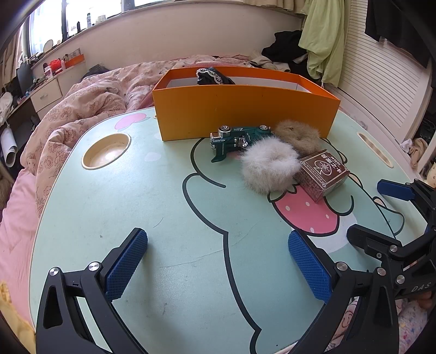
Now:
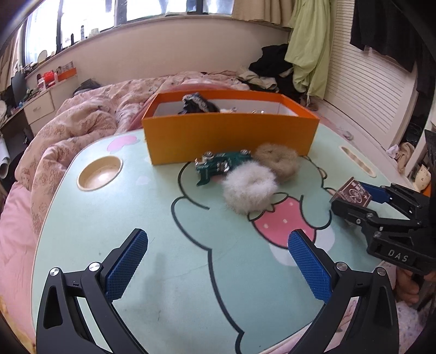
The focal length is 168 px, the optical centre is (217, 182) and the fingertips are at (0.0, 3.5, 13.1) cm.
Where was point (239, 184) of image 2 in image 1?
[260, 159]
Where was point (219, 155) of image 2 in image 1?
[237, 129]
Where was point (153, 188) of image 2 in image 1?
[163, 164]
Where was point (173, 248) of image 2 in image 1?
[184, 230]
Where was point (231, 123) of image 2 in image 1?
[248, 96]
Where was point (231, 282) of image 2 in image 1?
[249, 270]
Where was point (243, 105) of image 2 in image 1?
[260, 82]
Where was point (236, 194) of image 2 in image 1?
[256, 170]
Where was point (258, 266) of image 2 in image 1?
[279, 254]
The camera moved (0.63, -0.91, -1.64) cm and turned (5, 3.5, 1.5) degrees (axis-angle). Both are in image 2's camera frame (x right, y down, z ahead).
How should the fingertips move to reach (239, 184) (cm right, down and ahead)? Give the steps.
Same point in image 1: (260, 159)
Lens distortion: small
Without the rotation = (260, 159) rotated by (-5, -3.5, -1.5) degrees = (248, 173)
Shift in y = 173 − 184 = -11 px
Pixels from centre = 173 − 182 = -9 px
Depth = (focal length × move down − pixels from centre × move ahead) ÷ shift = (168 × (-0.91) − (-9) × (-1.64)) ÷ (-11) = (-152.88 − 14.76) ÷ (-11) = -167.64 ÷ (-11) = 15.2 cm
Right of the camera = (x − centre x) × depth ÷ focal length = (239 − 217) × 15.2 ÷ 168 = 2.0 cm
Down from the camera = (y − centre y) × depth ÷ focal length = (184 − 182) × 15.2 ÷ 168 = 0.2 cm
From the fingertips = (right, down, depth) − fingertips = (2.0, 0.2, 15.2) − (0.0, 3.5, 13.1) = (2.0, -3.3, 2.1) cm
Between the fingers? no
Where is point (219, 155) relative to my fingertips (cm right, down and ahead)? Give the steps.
Same point in image 1: (237, 129)
Lens distortion: too large to triangulate
Depth ≈ 18.4 cm
Right of the camera ≈ 0.3 cm
Down from the camera ≈ -3.1 cm
From the fingertips = (right, down, depth) − fingertips = (0.3, -3.1, 18.4) − (0.0, 3.5, 13.1) = (0.3, -6.6, 5.3) cm
Between the fingers? no
